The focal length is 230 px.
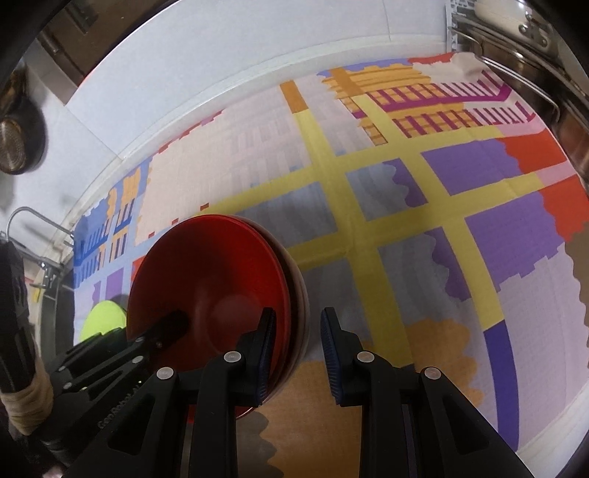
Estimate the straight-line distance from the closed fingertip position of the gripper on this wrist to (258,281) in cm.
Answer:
3.5

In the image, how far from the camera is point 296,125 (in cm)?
25.5

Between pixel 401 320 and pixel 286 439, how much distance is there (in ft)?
0.418

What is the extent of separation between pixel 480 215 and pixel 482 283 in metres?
0.062

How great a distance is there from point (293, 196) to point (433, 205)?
131 mm

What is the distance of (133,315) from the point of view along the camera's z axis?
0.402 feet

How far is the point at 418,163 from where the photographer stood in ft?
0.616

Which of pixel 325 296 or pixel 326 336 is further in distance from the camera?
pixel 325 296

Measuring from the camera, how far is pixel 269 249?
0.105 meters

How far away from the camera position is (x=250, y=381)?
2.70 inches

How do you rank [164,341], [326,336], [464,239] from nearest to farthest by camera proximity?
[326,336], [164,341], [464,239]

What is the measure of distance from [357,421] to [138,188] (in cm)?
46.1

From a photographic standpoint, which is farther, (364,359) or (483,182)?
(483,182)

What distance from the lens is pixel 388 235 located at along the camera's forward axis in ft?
0.563

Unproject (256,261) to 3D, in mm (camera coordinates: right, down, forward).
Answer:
(-24, 5, 134)

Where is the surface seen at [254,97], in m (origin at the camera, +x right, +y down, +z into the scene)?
(-0.070, -0.255, 0.302)

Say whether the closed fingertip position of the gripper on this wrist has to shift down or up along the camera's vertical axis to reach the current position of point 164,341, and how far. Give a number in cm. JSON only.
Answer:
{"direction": "down", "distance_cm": 2.0}

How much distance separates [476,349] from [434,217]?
113mm

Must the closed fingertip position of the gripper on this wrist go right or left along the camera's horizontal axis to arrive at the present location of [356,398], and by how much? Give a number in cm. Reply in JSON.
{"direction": "right", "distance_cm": 1.9}

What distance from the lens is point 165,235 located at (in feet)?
0.433

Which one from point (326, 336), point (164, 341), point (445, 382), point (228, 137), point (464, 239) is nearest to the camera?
point (445, 382)

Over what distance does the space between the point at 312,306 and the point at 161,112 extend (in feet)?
1.329

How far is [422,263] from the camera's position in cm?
15.5

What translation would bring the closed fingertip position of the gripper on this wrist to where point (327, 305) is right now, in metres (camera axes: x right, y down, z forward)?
(0.021, 0.003, 0.036)

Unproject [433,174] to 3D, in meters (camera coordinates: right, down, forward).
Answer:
(0.129, -0.075, 0.179)

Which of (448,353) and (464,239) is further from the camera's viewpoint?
(464,239)

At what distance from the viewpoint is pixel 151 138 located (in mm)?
319
